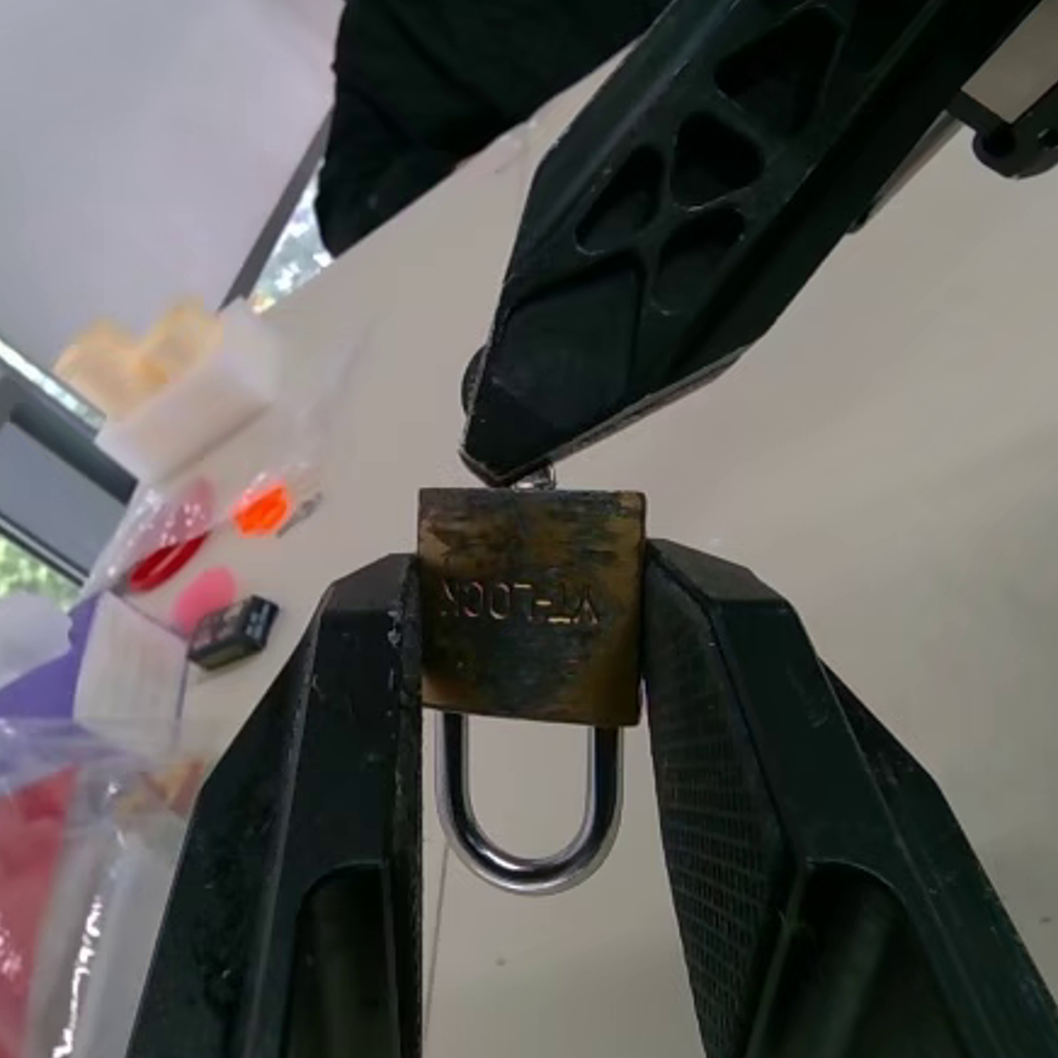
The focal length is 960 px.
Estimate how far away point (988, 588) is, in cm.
23.2
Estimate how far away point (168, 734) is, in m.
0.406
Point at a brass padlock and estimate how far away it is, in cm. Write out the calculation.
Location: (530, 573)
Opposite edges: (526, 717), (532, 491)
Size in pixels = √((532 - 526)² + (717 - 491)²) = 226 px
Actual size ≈ 2.3 cm
Depth = focal length · actual size / size in pixels = 960 · 2.3 / 226 = 9.8 cm
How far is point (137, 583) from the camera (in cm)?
62.5
